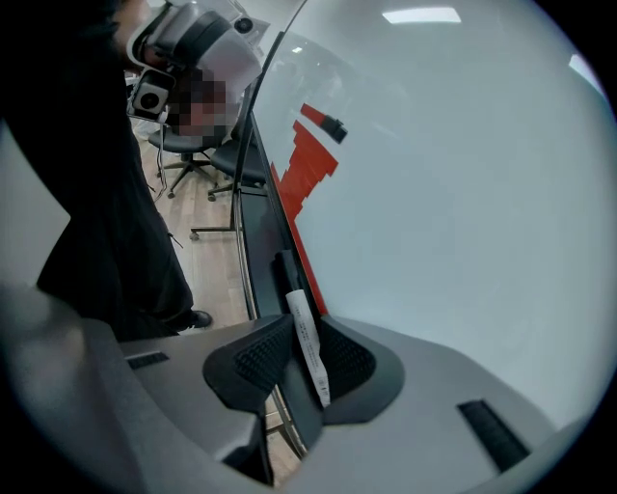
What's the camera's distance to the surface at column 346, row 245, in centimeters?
9.6
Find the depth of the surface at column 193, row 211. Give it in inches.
38.6
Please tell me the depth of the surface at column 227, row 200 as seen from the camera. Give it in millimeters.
1163
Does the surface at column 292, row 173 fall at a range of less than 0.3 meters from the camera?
yes
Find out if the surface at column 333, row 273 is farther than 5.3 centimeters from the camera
yes
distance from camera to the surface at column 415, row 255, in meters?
0.061
